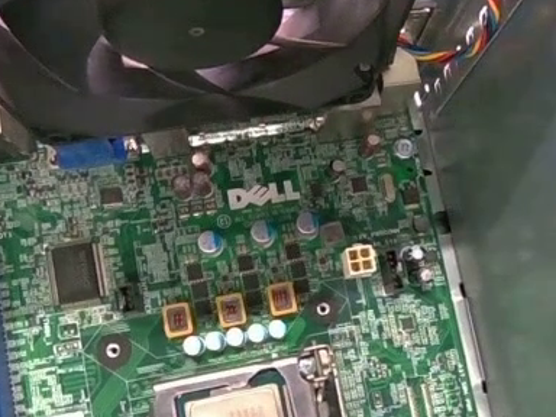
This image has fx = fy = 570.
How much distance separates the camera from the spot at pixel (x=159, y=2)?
11.8 centimeters
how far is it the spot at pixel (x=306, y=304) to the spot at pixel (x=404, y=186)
6.1 centimeters
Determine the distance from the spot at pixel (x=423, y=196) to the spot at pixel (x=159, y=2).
13.6 centimeters
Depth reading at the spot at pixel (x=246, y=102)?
17.3 centimeters
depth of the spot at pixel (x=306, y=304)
21.1 centimeters
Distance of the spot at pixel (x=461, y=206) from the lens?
21.3 centimeters
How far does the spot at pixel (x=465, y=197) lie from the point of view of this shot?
20.8 centimeters
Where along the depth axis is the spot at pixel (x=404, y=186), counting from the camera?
22.3 centimeters
